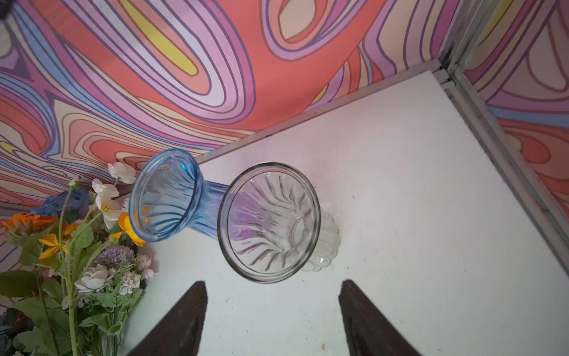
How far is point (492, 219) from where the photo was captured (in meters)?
0.281

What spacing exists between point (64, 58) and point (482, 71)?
2.267 feet

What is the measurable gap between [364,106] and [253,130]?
252 millimetres

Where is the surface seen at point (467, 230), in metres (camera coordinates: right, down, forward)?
(0.282, 0.072, 0.288)

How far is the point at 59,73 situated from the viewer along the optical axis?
1.043 ft

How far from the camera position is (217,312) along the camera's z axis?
1.257 ft

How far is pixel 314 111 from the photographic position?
0.454m

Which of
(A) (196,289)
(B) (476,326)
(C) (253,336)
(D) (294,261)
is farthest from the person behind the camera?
(C) (253,336)

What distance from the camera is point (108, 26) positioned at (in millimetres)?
275

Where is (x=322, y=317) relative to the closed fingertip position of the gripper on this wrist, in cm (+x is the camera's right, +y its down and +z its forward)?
(8.2, 16.0, 22.5)

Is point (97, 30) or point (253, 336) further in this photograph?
point (253, 336)

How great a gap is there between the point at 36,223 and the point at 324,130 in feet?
2.012

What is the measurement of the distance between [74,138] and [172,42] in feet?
1.078

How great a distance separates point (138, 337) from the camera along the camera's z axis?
0.429 m

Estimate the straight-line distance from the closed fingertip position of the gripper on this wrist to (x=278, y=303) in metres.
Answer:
0.299

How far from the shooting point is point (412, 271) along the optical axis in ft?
0.971

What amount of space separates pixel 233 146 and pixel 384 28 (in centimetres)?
37.9

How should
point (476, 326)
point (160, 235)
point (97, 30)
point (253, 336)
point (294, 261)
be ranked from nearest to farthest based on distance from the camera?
point (294, 261) → point (160, 235) → point (476, 326) → point (97, 30) → point (253, 336)

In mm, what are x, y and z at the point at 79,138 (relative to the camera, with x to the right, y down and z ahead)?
(-426, -81, 438)

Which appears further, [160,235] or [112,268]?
[112,268]

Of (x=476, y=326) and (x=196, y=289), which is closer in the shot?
(x=196, y=289)

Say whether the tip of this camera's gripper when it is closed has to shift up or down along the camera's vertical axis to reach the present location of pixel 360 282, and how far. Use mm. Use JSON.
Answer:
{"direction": "down", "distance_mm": 106}

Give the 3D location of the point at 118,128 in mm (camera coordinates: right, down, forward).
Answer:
(-333, -99, 432)

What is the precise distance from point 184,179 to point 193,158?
5.4 centimetres

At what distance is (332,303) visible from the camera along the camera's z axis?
0.321 meters

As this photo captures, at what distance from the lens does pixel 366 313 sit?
0.073 m

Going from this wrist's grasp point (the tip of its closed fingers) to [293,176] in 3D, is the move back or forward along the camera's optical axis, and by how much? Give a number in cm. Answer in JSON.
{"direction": "forward", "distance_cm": 8.9}
